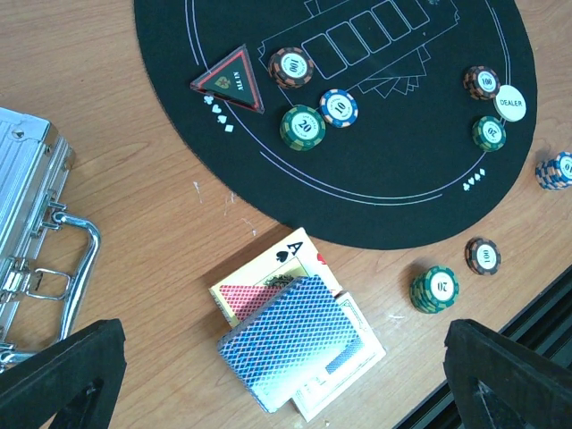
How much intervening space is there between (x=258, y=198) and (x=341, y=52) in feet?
0.621

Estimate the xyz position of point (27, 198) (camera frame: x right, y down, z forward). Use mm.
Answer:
(-160, -11, 216)

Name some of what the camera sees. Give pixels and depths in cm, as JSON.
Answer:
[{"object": "silver aluminium case", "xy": [27, 206], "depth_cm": 21.9}, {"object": "white dealer button", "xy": [509, 102], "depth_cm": 42.5}, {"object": "brown chip", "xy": [483, 256], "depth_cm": 37.0}]

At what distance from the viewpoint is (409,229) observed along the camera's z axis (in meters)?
0.355

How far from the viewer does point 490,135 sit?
396mm

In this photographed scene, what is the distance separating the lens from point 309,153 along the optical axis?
33.8 cm

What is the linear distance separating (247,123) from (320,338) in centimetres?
19.9

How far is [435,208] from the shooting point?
36.8 centimetres

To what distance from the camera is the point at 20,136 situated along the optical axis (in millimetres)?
213

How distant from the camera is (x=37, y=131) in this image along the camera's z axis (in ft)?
0.708

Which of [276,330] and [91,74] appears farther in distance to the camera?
[91,74]

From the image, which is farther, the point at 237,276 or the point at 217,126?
the point at 217,126

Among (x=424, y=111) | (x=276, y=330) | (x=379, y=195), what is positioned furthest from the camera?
(x=424, y=111)

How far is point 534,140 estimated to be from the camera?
0.433 metres

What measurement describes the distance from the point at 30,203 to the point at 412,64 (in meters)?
0.392

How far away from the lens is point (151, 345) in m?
0.269

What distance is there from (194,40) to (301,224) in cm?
19.9

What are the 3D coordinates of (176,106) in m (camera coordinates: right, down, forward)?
(-0.094, -0.097, 0.309)
